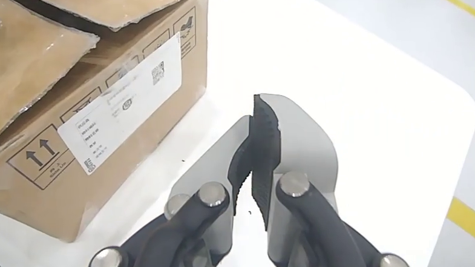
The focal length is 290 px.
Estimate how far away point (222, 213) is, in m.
0.085
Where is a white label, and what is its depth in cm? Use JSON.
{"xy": [100, 128], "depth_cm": 23.1}
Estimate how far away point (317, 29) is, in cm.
50.4
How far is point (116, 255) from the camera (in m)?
0.073
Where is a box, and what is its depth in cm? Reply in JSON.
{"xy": [32, 118], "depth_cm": 17.5}
